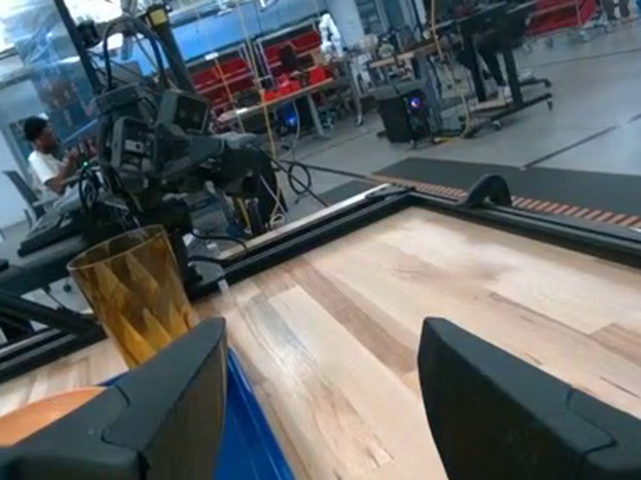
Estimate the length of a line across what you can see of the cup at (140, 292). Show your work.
True size ≈ 7.7 cm
Opposite edges: (96, 316), (178, 272)
Size in pixels = √((178 - 96)² + (316 - 272)²) = 93 px
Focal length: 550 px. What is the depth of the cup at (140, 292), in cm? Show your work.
Depth = focal length × true size / size in pixels = 550 × 7.7 / 93 = 45.5 cm
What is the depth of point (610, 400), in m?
0.34
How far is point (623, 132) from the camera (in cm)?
381.8
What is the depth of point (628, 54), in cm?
541.6
